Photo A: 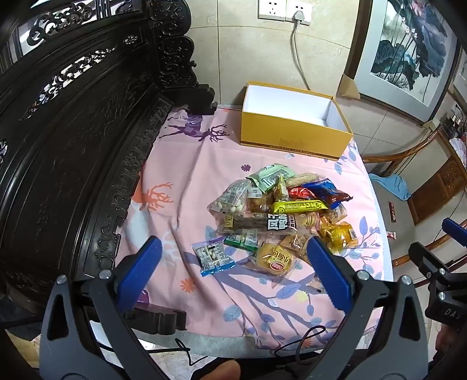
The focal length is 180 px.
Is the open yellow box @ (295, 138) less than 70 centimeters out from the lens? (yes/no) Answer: Yes
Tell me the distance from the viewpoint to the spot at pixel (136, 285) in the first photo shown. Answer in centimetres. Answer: 7.3
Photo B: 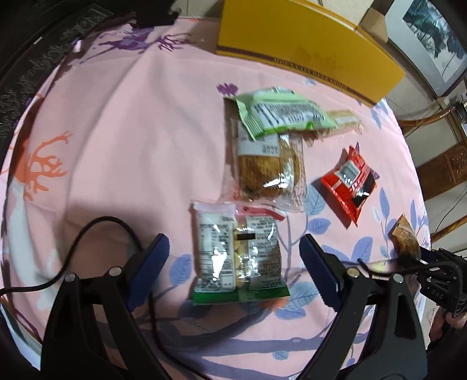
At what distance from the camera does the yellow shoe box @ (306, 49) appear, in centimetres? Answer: 19.1
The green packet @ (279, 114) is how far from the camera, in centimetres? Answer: 14.7
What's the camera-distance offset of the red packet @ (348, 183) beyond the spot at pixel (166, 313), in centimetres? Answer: 4.8
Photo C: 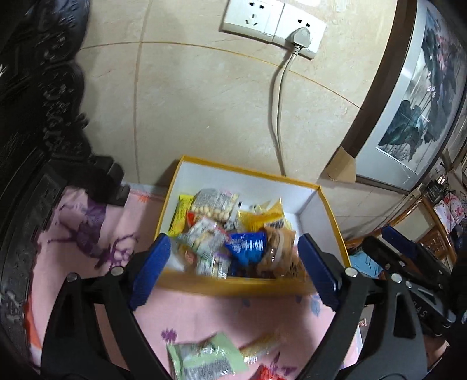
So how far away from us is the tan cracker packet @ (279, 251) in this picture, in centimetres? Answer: 30.0
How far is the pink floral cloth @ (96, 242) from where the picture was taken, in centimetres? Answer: 26.6
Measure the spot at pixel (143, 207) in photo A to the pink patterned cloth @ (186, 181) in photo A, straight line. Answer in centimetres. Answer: 13.2
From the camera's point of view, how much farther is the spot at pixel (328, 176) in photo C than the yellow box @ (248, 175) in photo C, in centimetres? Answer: 9.5
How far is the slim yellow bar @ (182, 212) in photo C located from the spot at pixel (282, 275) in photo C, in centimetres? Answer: 22.9
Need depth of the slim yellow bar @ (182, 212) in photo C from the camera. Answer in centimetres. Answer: 35.2
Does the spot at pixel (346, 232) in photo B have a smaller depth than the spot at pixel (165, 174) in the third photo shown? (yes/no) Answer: Yes
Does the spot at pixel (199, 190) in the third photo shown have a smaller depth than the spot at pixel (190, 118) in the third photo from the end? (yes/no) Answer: Yes
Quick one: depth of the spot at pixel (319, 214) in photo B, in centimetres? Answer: 15.8
